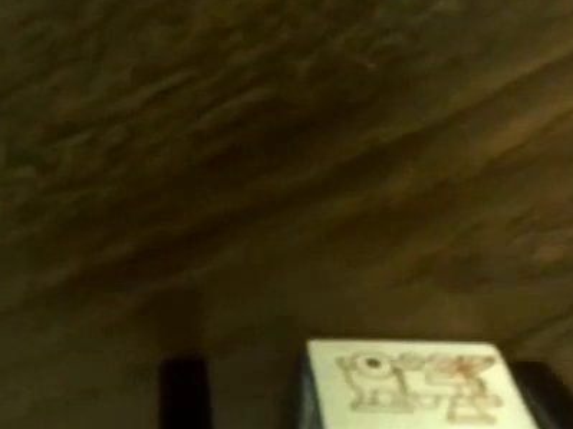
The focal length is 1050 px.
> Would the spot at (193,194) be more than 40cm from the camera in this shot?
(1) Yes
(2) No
(2) No
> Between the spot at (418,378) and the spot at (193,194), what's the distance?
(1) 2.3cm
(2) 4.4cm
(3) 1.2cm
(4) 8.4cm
(2) 4.4cm
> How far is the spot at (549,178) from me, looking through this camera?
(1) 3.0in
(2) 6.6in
(2) 6.6in
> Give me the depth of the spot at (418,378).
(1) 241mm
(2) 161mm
(2) 161mm
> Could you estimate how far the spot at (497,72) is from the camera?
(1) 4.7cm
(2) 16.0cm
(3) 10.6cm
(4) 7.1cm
(2) 16.0cm
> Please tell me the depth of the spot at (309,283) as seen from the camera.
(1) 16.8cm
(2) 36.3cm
(1) 16.8cm
